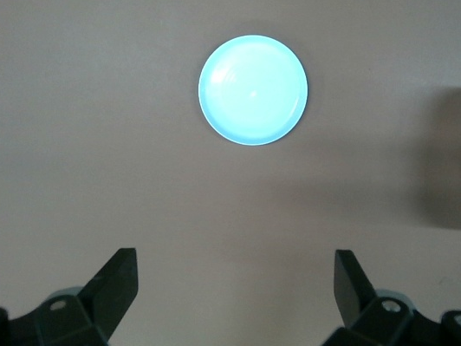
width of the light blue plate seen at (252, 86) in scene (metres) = 0.185
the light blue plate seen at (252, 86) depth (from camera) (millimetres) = 583
